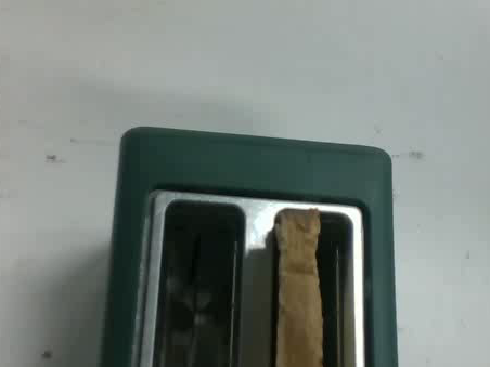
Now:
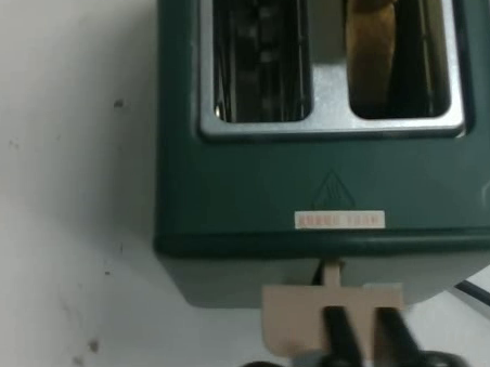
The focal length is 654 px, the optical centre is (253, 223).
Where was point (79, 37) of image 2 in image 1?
[18, 280]
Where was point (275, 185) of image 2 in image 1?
out of view
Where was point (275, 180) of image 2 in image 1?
out of view
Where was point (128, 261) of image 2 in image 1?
out of view
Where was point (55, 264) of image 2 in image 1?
out of view
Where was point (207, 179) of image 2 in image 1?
out of view
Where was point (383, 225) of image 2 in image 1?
out of view
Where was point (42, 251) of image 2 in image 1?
out of view
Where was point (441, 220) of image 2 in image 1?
out of view
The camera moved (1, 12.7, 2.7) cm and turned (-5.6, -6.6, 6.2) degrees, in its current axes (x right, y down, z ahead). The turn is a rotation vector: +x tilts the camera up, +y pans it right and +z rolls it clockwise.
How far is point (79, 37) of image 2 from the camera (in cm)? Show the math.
In image 1: (18, 280)
Lens distortion: small
With the camera's turn undone = (18, 280) rotated by (5.6, 6.6, -6.2) degrees = (105, 235)
Shift in y = 235 - 37 = 198 px
Pixels from centre = 235 - 223 = 12 px
Depth = (focal length * move down - pixels from centre * move ahead) / shift = (654 * 12.7 - 12 * 2.7) / 198 = (8305.8 - 32.4) / 198 = 8273.4 / 198 = 41.8 cm
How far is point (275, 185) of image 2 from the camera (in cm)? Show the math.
In image 1: out of view, so can't triangulate
Depth ~ 22.6 cm
